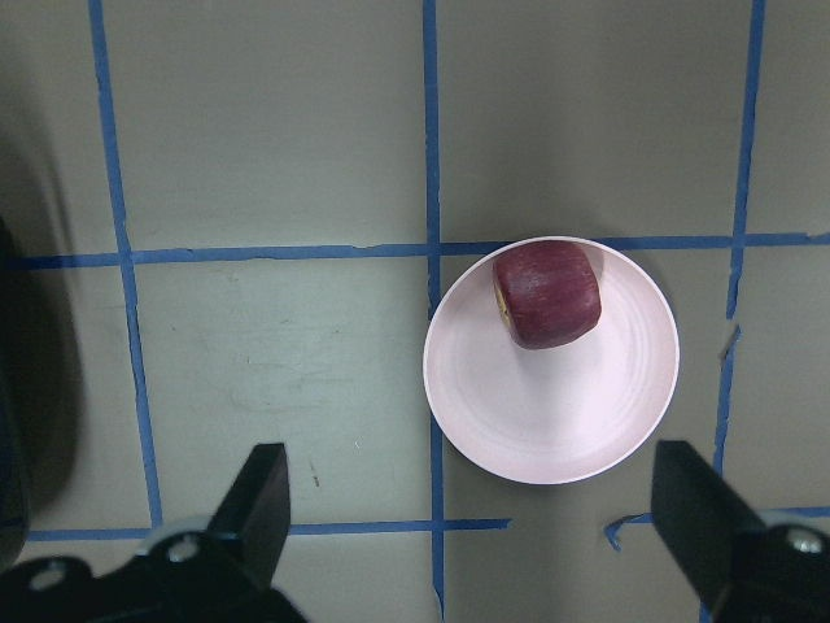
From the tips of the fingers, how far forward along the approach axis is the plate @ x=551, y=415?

The plate @ x=551, y=415: 32.5 cm.

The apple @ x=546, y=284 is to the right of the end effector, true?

Yes

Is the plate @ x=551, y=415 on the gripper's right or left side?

My answer: right.

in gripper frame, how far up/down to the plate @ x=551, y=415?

Move the gripper 11.8 cm down.

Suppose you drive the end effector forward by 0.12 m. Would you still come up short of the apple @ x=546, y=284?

Yes

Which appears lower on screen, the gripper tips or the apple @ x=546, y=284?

In the frame, the gripper tips appear lower than the apple @ x=546, y=284.

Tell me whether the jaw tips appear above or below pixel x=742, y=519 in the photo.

The jaw tips appear above pixel x=742, y=519 in the photo.

